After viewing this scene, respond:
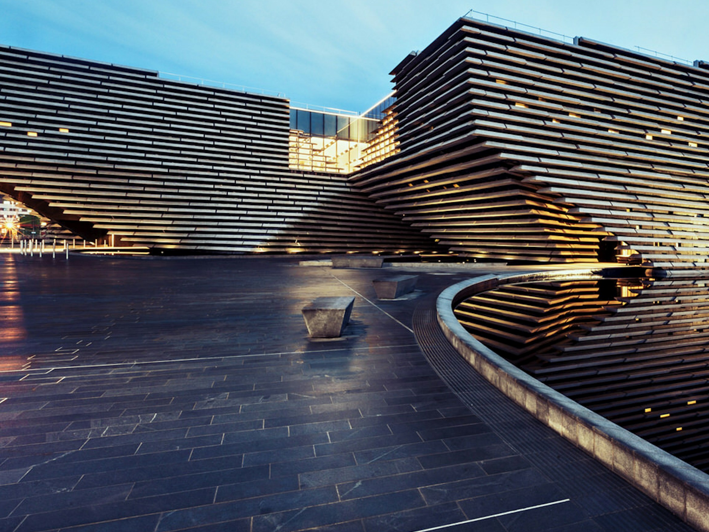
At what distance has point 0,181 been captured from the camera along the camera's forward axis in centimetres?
4118

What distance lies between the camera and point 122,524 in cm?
319

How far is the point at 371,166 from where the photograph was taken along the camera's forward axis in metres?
41.5

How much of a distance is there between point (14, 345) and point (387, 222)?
40.1 metres

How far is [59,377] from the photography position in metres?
6.47

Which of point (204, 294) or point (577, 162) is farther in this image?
point (577, 162)

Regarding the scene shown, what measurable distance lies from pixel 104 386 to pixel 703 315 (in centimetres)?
1543

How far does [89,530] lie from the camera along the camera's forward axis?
3.17 metres

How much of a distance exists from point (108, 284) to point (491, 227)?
26.4 m

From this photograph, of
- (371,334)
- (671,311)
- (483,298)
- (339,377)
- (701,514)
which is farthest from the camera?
(483,298)

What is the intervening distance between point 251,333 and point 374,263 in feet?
69.2

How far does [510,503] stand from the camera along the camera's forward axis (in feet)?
9.73

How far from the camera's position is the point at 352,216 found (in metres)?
45.7

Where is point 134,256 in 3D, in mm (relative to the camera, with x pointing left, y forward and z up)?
(17163, 41417, 823)

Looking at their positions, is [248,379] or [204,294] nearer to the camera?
[248,379]

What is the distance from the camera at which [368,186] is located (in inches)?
1716

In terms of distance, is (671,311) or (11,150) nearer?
(671,311)

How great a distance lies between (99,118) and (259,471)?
4306 cm

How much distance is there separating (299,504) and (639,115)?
38.4m

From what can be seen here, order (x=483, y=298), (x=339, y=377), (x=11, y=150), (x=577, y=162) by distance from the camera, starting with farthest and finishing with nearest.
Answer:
(x=11, y=150), (x=577, y=162), (x=483, y=298), (x=339, y=377)

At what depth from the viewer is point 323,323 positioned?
8.21 m

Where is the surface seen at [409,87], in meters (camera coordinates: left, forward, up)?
(-4.97, 37.46, 15.06)

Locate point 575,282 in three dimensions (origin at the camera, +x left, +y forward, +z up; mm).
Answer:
(-11731, 21898, -892)
